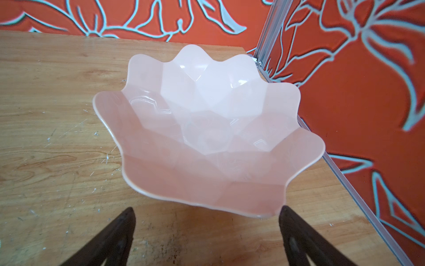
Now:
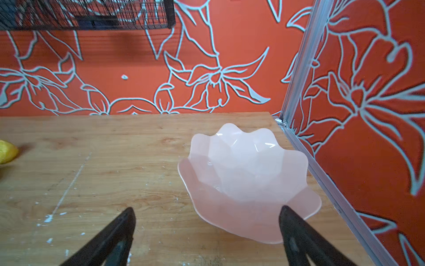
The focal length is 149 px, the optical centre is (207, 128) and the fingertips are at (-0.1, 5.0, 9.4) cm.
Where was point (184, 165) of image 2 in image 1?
[111, 101]
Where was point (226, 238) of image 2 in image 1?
[188, 207]
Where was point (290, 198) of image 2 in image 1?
[276, 143]
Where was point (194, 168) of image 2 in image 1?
[135, 108]
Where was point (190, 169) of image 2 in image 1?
[125, 109]
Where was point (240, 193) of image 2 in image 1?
[207, 142]
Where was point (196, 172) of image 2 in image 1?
[138, 115]
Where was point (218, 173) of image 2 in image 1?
[178, 117]
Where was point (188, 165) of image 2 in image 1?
[121, 102]
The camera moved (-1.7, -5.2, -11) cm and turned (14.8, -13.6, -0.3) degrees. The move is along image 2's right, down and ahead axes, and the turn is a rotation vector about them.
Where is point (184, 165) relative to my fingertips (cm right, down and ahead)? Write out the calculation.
Same point in image 1: (111, 101)
Lens distortion: small
Corrected for the turn = (111, 101) rotated by (-14.8, 13.6, 0.3) degrees = (156, 140)
Parallax in x = 156 − 184 = -28 px
Pixels from centre = 156 − 207 = -51 px
Depth = (focal length × move right − pixels from centre × move ahead) / parallax = (149 × (-1.7) − (-51) × (-11)) / (-28) = (-253.3 − 561) / (-28) = -814.3 / (-28) = 29.1 cm
Right of the camera ≈ -4.5 cm
Down from the camera ≈ 6.7 cm
From the fingertips = (right, down, depth) − fingertips = (-4.5, 6.7, 29.1) − (-0.1, 5.0, 9.4) = (-4.4, 1.7, 19.7) cm
If I closed now, would that point be between the fingertips? no
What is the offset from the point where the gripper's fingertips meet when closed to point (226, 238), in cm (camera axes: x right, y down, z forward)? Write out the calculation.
Same point in image 1: (188, 207)
Lens distortion: small, but non-square pixels can throw off triangulation
Depth by eye ≈ 24.9 cm
Right of the camera ≈ 3.3 cm
Down from the camera ≈ 17.2 cm
From the fingertips = (right, down, depth) − fingertips = (3.3, 17.2, 24.9) − (-0.1, 5.0, 9.4) = (3.4, 12.2, 15.5) cm
If I closed now, would that point be between the fingertips? no
